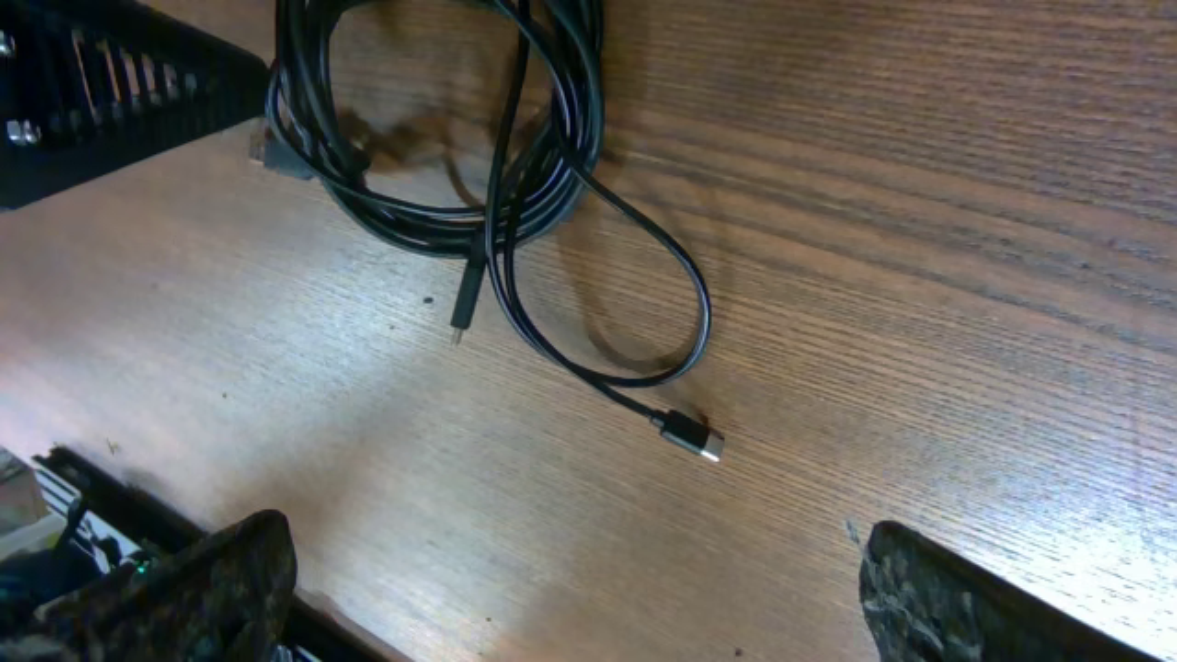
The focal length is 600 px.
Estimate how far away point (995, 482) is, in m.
0.174
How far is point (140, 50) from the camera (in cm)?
16.1
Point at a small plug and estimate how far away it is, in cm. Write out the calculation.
Position in the image: (685, 431)
Opposite edges: (652, 415), (721, 450)
Span in the image = √((721 − 652)² + (450 − 415)²) = 77 px
Real span ≈ 2.7 cm
Distance from the camera = focal length × real span ÷ span in the image = 600 × 2.7 ÷ 77 = 21.0 cm
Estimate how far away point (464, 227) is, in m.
0.222
